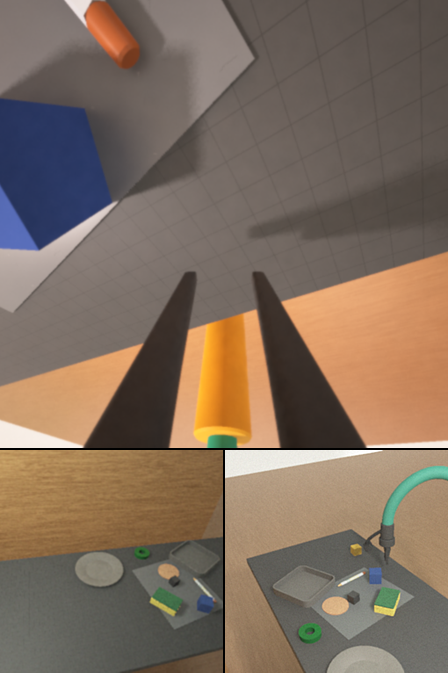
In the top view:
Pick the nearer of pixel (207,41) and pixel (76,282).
Pixel (207,41).
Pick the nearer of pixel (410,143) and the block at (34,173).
The block at (34,173).
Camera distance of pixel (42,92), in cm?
About 8.0 cm.
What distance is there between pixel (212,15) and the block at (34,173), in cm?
About 8.5 cm.
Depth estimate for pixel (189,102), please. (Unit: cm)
About 8.1 cm.
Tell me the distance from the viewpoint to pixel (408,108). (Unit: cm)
About 8.1 cm.
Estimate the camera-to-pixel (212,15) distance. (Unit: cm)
About 6.8 cm.
